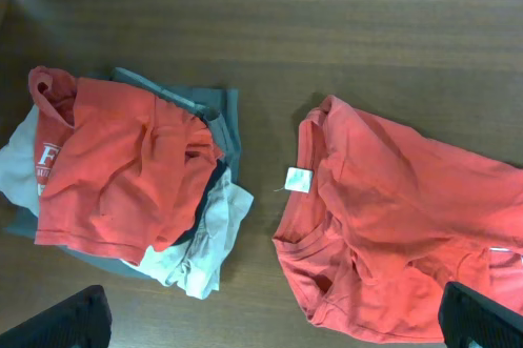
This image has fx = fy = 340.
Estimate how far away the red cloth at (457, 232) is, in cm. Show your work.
Real size ≈ 25.9 cm
Endpoints: (425, 340), (481, 156)
Apparent size = sqrt((481 - 425)^2 + (340 - 156)^2) = 192 px
Distance = focal length * real size / apparent size = 340 * 25.9 / 192 = 45.9 cm
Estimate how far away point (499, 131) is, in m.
0.49
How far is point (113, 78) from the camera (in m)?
0.51
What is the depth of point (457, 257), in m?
0.44
